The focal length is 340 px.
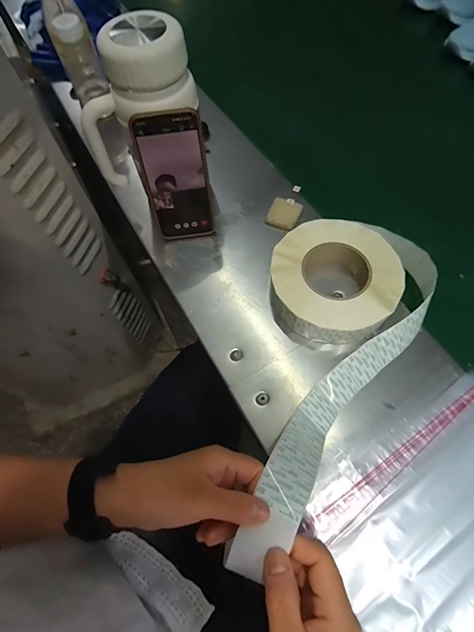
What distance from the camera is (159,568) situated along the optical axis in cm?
33.6

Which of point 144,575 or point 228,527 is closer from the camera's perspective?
point 228,527

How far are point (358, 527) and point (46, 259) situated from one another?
1.926ft

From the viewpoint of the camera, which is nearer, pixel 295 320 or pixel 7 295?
pixel 295 320

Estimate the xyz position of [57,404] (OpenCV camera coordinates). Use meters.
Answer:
(-0.537, 0.264, 1.014)

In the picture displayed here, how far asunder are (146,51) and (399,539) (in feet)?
1.677

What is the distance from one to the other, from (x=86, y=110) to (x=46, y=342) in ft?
1.801

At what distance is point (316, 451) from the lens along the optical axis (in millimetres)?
304

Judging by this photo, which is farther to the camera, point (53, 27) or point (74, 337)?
point (74, 337)

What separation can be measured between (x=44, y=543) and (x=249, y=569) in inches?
7.35

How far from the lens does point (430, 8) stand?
28.31 inches

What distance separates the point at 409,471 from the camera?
0.334 metres

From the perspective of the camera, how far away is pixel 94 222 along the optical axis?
657 mm

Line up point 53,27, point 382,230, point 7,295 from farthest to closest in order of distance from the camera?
point 7,295 > point 53,27 > point 382,230

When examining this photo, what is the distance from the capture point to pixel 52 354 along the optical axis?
2.631 ft

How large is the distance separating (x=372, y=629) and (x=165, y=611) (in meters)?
0.180

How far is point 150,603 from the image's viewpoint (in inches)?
12.02

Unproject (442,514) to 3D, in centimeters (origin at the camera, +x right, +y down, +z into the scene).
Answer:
(19.5, 18.8, 32.0)

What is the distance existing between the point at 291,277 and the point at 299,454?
200mm

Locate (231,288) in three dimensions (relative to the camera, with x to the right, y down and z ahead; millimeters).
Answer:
(-7, -35, 437)

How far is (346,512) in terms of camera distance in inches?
12.57

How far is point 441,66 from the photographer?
69.4 centimetres

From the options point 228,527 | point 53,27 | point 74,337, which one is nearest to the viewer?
point 228,527
